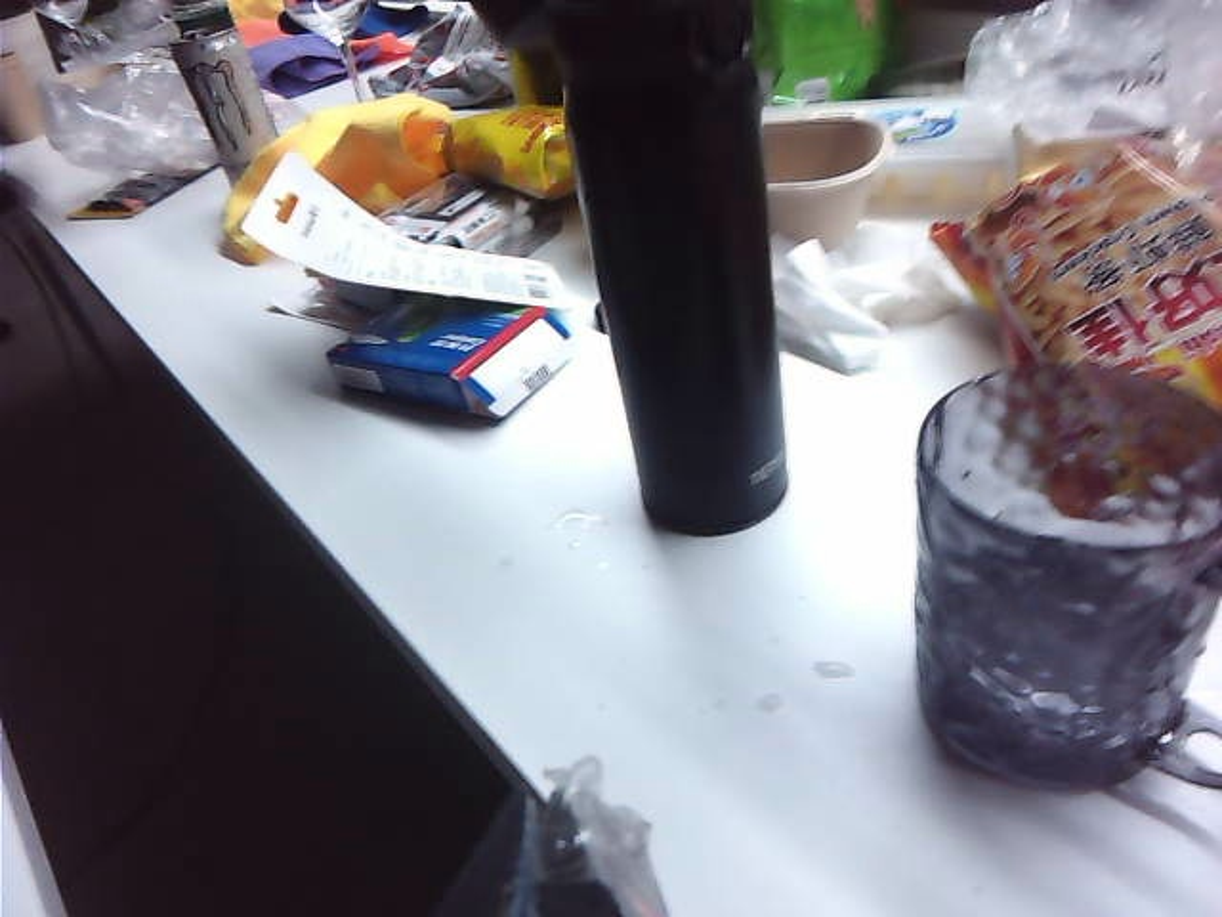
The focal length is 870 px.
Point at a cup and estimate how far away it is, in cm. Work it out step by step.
Pixel: (1072, 478)
Opposite edges: (1068, 367), (1068, 788)
Size in pixels = 788 - 367 = 421 px
Real size ≈ 11.8 cm
Depth = focal length · real size / size in pixels = 870 · 11.8 / 421 = 24.4 cm
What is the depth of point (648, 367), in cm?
31.7
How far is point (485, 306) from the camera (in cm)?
49.7
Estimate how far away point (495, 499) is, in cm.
40.2
